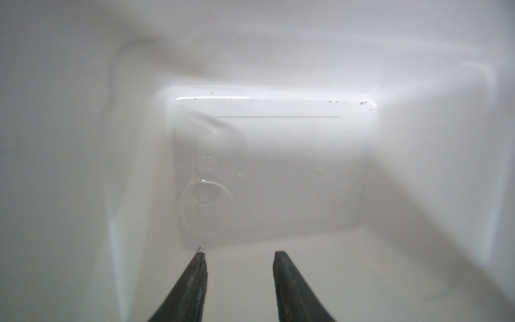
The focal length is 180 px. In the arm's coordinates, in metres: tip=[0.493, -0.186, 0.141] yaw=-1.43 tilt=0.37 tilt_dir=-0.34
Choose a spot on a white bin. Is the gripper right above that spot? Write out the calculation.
White bin: pixel (242, 129)
Spot straight below the gripper: (221, 186)
Gap right in the picture ≈ 0.027 m
Gap up in the picture ≈ 0.067 m
Picture right, in the arm's axes = (cos(yaw), sin(yaw)) = (cos(-1.43), sin(-1.43)) = (0.140, -0.990)
Picture up, in the arm's axes = (-sin(yaw), cos(yaw)) = (0.990, 0.140)
Move = gap right × picture right + gap up × picture up = 0.027 × (0.140, -0.990) + 0.067 × (0.990, 0.140) = (0.070, -0.017) m
New position = tip + move = (0.493, -0.186) + (0.070, -0.017) = (0.563, -0.203) m
Distance to move = √(0.070² + (-0.017)²) = 0.072 m
Lined up (within 0.02 m)? 0.072 ≥ 0.02, so no
